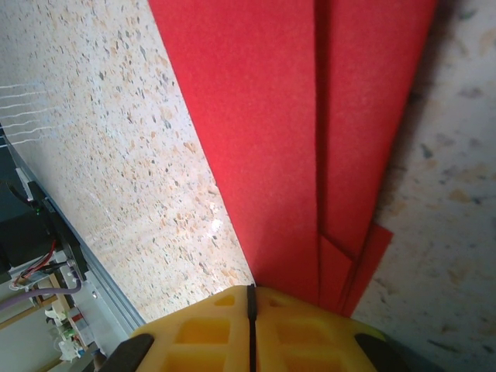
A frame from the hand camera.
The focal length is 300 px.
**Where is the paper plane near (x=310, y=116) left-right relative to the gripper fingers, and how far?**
right 0.4 inches

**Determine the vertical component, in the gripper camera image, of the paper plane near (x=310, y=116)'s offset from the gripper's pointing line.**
up 2.4 inches

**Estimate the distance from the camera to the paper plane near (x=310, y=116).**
2.1 inches

